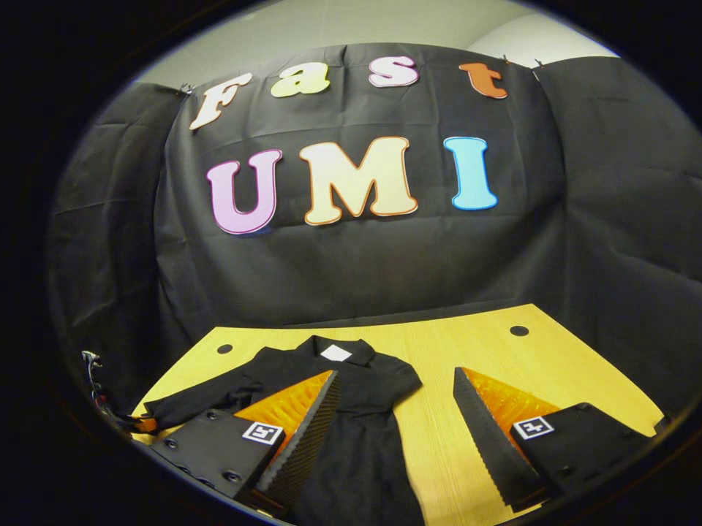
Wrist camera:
Compare the depth of the surface at (297, 400) and the surface at (408, 110); which is closer to the camera? -> The surface at (297, 400) is closest.
the depth at the surface at (208, 256)? -> 0.765 meters or so.
Estimate the camera's range to the surface at (397, 135). -> The camera is 0.678 meters from the surface at (397, 135).
